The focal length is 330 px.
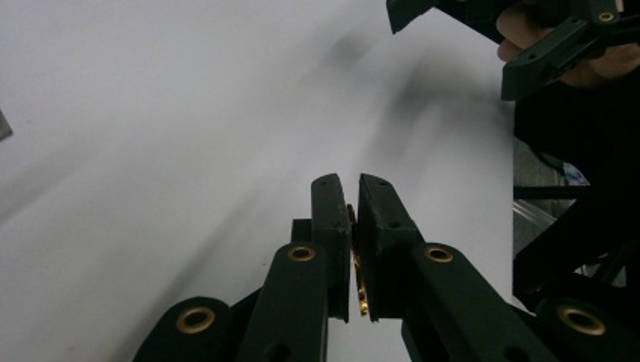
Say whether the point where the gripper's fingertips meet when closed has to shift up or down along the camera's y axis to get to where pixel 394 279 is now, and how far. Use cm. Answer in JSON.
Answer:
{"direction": "down", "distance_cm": 1.7}

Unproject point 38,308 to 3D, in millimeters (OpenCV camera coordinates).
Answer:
(-97, 45, 113)

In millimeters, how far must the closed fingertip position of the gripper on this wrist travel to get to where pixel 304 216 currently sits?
62

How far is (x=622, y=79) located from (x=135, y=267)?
0.324 m

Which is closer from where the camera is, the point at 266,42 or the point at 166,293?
the point at 166,293

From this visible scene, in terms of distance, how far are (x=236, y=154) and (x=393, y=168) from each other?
0.101 m

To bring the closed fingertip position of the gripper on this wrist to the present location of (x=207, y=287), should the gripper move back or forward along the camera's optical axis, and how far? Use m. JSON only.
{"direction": "forward", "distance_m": 0.023}

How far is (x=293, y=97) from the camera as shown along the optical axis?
0.222m

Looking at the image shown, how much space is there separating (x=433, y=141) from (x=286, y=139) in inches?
4.67

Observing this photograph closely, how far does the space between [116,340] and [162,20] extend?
0.200 m

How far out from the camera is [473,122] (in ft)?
0.926

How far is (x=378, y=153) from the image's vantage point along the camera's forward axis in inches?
8.59

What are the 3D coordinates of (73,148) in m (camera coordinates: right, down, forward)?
(-0.113, -0.015, 0.149)

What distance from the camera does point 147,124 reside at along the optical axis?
6.69 inches

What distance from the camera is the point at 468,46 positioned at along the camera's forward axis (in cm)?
37.5

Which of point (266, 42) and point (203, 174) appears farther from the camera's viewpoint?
point (266, 42)

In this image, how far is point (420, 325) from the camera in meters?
0.068

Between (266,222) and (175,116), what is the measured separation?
7.9 centimetres

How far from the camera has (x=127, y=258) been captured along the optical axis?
0.131m

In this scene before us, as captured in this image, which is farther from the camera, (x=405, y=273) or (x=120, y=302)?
(x=120, y=302)

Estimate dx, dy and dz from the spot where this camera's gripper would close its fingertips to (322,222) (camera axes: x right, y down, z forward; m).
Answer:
(-0.010, 0.004, -0.030)

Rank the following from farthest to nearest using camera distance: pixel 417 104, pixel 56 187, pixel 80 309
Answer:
pixel 417 104
pixel 56 187
pixel 80 309

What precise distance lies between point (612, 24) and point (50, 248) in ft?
0.844

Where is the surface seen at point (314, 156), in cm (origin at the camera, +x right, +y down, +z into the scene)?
(-0.2, -1.5, 19.7)

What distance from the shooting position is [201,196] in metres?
0.157

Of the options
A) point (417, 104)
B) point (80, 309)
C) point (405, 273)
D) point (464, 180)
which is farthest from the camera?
point (417, 104)

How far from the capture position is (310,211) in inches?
6.83
